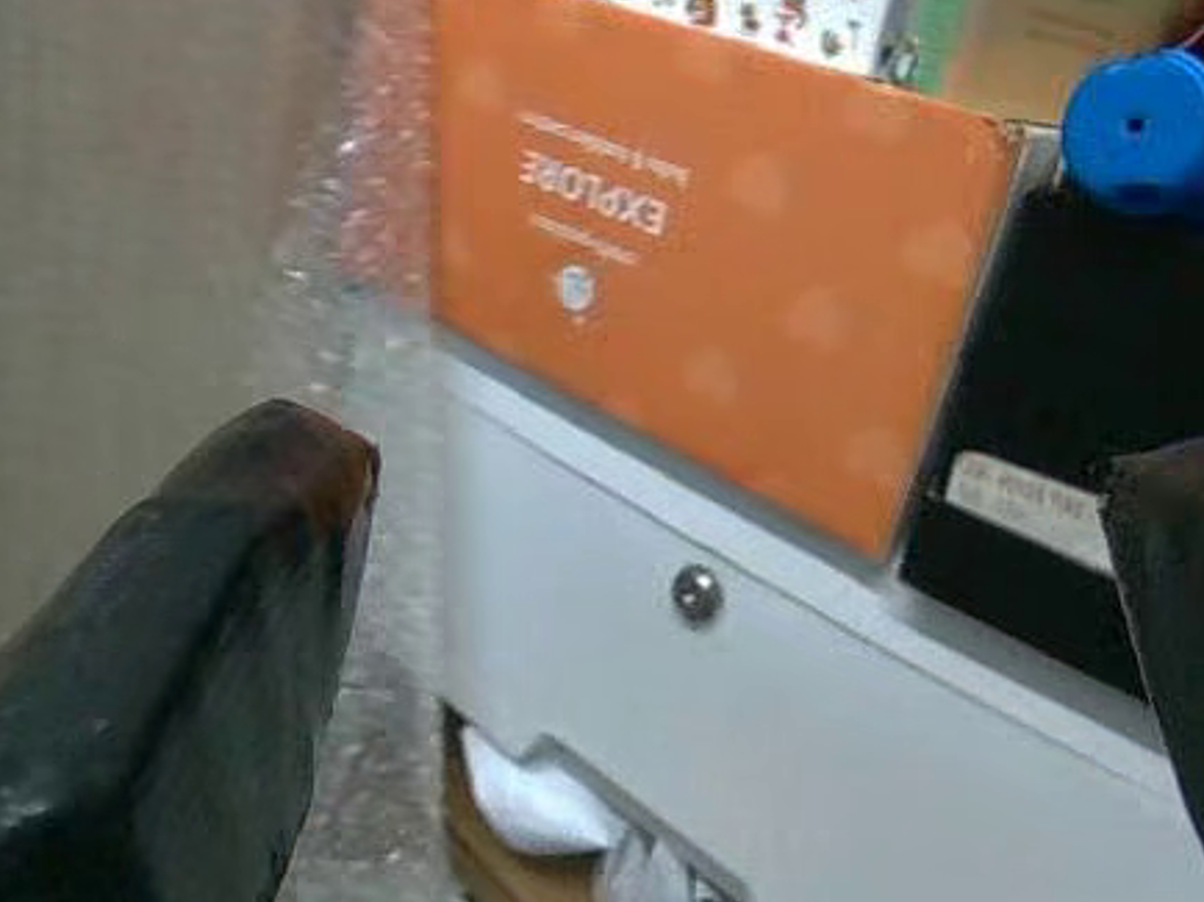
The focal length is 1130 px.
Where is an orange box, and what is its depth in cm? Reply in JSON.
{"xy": [708, 295], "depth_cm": 37.5}
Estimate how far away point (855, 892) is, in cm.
39.8
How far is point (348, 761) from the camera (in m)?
0.545
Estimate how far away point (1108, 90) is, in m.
0.272
